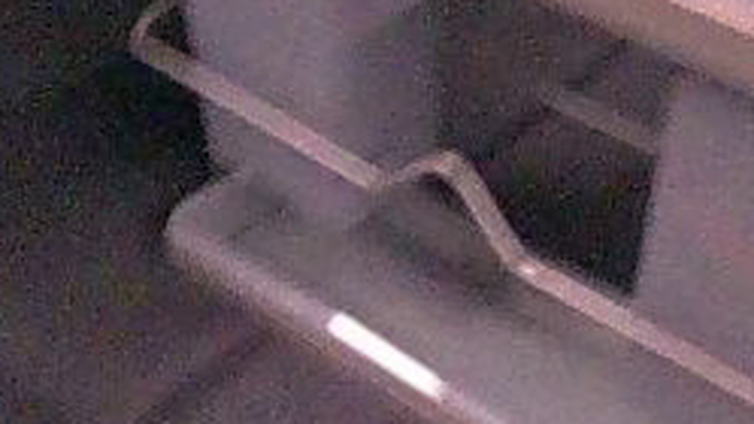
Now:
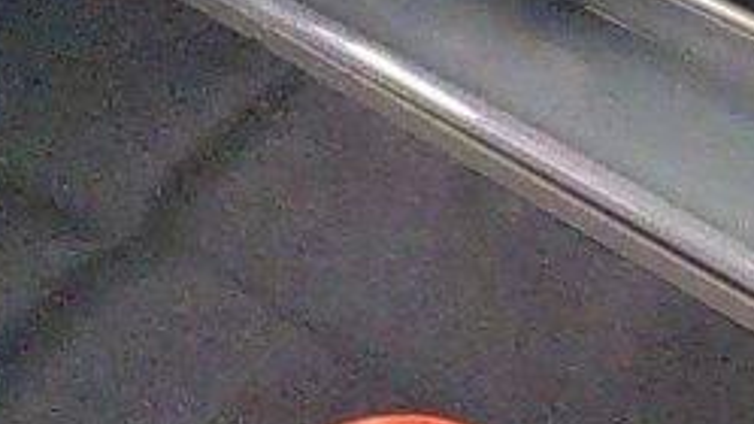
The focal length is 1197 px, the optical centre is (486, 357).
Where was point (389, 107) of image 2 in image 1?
[341, 361]
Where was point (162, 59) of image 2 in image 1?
[162, 312]
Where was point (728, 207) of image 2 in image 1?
out of view
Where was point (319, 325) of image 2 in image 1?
out of view
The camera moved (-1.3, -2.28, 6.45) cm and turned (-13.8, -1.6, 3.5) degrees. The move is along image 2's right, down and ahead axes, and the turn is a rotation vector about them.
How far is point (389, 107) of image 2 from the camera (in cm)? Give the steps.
Same point in image 1: (341, 361)
Lens distortion: small
With the camera's turn undone = (341, 361) rotated by (13.8, 1.6, -3.5) degrees = (363, 76)
Shift in y = 76 - 107 = -31 px
Pixels from centre = 76 - 357 = -281 px
Depth = (focal length · move down - pixels from centre · move ahead) / shift = (1197 · (-2.28) - (-281) · 6.45) / (-31) = (-2729.16 - (-1812.45)) / (-31) = -916.71 / (-31) = 29.6 cm
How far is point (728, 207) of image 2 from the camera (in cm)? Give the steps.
Same point in image 1: out of view, so can't triangulate
Estimated depth ≈ 27.1 cm
